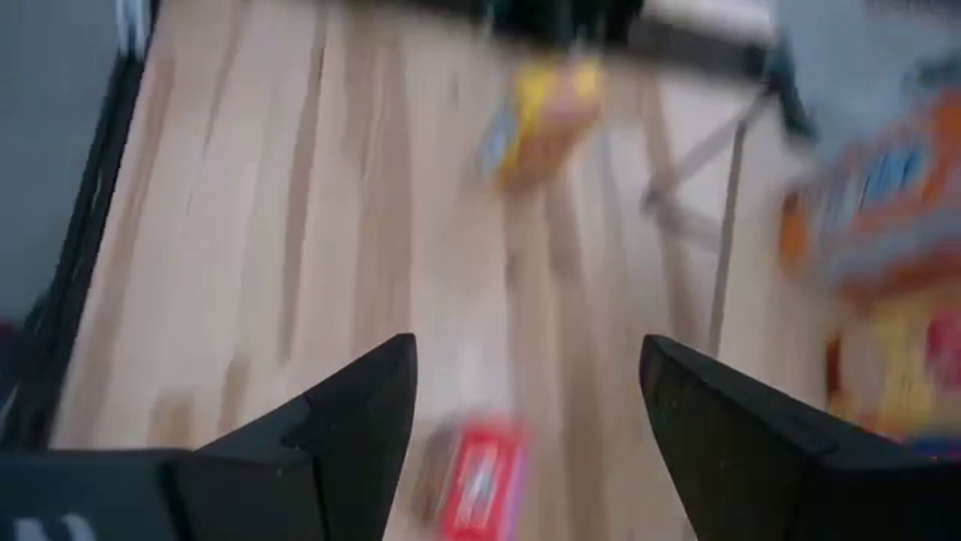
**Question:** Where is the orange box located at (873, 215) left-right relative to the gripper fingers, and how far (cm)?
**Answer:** right 22.5 centimeters

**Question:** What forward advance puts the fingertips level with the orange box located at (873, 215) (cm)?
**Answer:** 19.1 centimeters

